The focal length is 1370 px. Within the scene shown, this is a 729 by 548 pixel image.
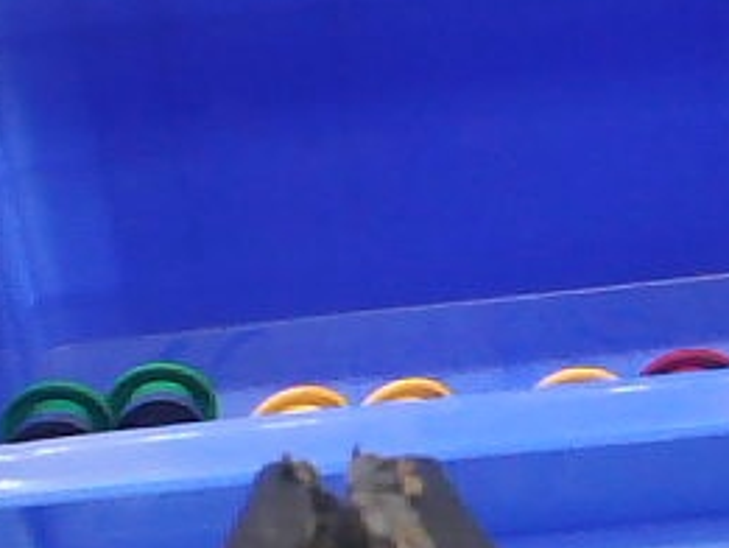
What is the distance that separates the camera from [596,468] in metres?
0.211

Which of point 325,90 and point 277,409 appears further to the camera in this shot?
point 325,90

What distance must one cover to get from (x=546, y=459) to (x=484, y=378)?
294 mm

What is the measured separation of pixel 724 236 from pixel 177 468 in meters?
0.382

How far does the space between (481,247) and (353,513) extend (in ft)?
1.417

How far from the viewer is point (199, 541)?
0.212 metres

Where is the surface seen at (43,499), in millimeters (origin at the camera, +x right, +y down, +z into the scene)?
(-47, 33, 201)

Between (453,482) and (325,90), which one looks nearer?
(453,482)

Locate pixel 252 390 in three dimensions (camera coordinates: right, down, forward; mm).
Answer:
(-41, 43, 505)

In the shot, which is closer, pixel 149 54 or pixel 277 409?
pixel 277 409

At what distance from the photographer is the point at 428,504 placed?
103mm

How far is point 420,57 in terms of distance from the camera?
1.633ft

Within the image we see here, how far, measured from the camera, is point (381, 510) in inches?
4.03

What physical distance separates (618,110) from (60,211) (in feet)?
0.697

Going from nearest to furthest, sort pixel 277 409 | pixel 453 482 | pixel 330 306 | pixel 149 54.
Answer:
pixel 453 482
pixel 277 409
pixel 149 54
pixel 330 306

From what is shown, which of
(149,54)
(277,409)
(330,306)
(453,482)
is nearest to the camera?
(453,482)

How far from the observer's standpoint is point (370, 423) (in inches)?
8.28

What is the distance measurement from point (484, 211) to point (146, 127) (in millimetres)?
132

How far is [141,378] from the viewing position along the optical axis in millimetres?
458

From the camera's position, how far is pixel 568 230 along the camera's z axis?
0.537 meters

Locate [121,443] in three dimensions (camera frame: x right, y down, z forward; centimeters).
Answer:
(-3.7, 2.6, 21.0)

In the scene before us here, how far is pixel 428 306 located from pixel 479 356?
40mm

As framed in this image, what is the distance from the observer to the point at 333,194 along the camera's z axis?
52.0 centimetres
